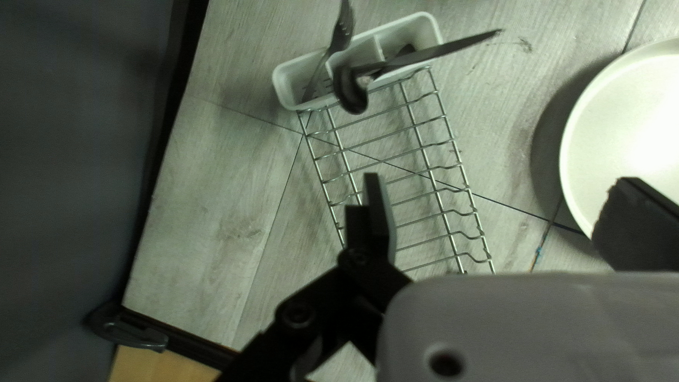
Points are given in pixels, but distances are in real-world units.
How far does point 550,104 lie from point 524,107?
2.9 cm

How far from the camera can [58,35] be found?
0.35 metres

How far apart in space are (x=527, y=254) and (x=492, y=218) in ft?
0.20

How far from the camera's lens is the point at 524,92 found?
0.43m

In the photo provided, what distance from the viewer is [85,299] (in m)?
0.47

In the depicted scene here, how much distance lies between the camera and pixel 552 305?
0.242 feet

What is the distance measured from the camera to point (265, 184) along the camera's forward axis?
0.48 m

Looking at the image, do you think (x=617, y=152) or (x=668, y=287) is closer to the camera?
(x=668, y=287)

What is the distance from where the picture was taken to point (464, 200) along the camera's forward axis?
454 millimetres

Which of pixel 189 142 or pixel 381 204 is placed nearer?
pixel 381 204

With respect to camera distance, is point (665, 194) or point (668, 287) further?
point (665, 194)

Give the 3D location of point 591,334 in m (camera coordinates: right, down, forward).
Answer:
(0.046, 0.026, 0.068)

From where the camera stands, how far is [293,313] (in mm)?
94

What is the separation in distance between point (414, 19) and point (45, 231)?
0.41 metres

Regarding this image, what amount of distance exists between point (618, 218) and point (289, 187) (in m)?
0.37

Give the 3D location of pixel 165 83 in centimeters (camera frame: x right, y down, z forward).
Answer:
(-22.2, -13.9, 49.4)

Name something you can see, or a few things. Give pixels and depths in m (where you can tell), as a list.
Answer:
- spoon (350, 92): 0.298 m
- knife (456, 47)
- fork (343, 30): 0.326 m

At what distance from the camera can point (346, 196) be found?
46.7 centimetres
